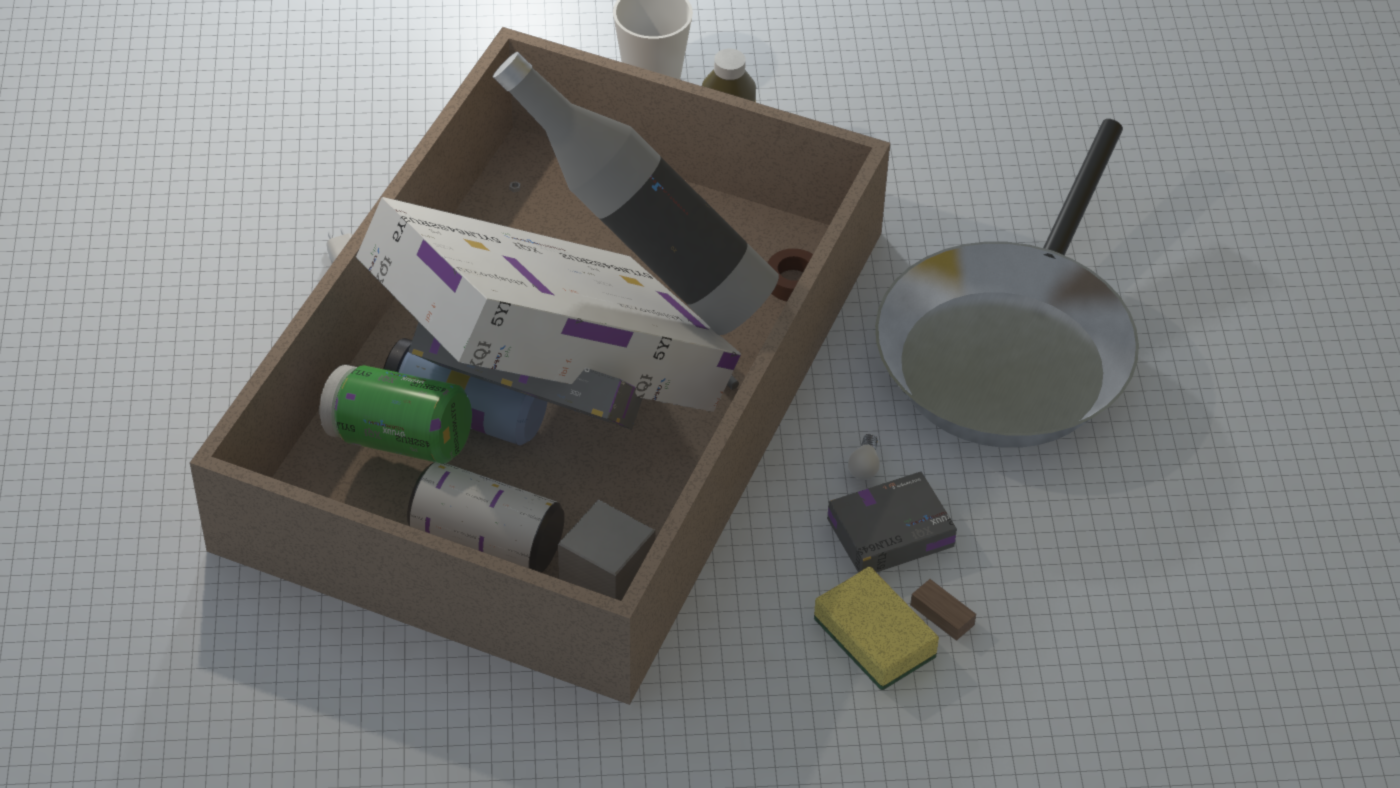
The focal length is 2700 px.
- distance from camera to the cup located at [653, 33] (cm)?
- 273 cm
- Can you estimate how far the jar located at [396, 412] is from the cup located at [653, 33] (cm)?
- 61 cm
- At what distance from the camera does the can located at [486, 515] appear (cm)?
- 229 cm
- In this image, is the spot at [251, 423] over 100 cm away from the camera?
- yes
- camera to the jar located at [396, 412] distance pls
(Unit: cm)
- 230 cm
